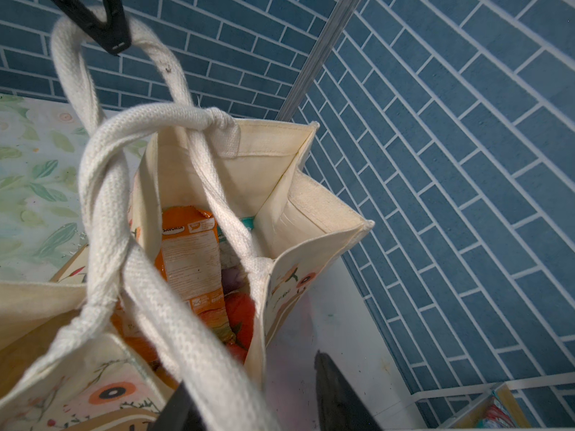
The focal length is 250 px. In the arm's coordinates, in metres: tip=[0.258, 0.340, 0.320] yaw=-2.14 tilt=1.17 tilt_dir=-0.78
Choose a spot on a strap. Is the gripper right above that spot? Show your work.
Strap: pixel (206, 358)
Where the gripper would land: (147, 412)
Gap right in the picture ≈ -0.025 m (measured in the arm's xy plane; from this camera angle, the point appears right of the landing spot)
Gap up in the picture ≈ -0.002 m
Picture right, in the arm's axes = (cos(yaw), sin(yaw)) = (cos(-2.14), sin(-2.14)) = (-0.539, -0.842)
Picture up, in the arm's axes = (-sin(yaw), cos(yaw)) = (0.842, -0.539)
Move = gap right · picture right + gap up · picture up = -0.025 · (-0.539, -0.842) + (-0.002) · (0.842, -0.539) = (0.012, 0.022) m
Target = tip + move = (0.258, 0.340) + (0.012, 0.022) = (0.270, 0.362) m
Distance to move = √(0.012² + 0.022²) = 0.025 m
Lined up (within 0.02 m)? 0.025 ≥ 0.02, so no
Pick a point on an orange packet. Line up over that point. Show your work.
Orange packet: pixel (189, 256)
Where the gripper would land: (147, 412)
Gap right in the picture ≈ -0.013 m (measured in the arm's xy plane; from this camera angle, the point appears right of the landing spot)
Gap up in the picture ≈ 0.111 m
Picture right, in the arm's axes = (cos(yaw), sin(yaw)) = (cos(-2.14), sin(-2.14)) = (-0.539, -0.842)
Picture up, in the arm's axes = (-sin(yaw), cos(yaw)) = (0.842, -0.539)
Move = gap right · picture right + gap up · picture up = -0.013 · (-0.539, -0.842) + 0.111 · (0.842, -0.539) = (0.100, -0.049) m
Target = tip + move = (0.258, 0.340) + (0.100, -0.049) = (0.358, 0.291) m
Distance to move = √(0.100² + (-0.049)²) = 0.111 m
Lined up to begin with (within 0.02 m)? 0.111 ≥ 0.02, so no
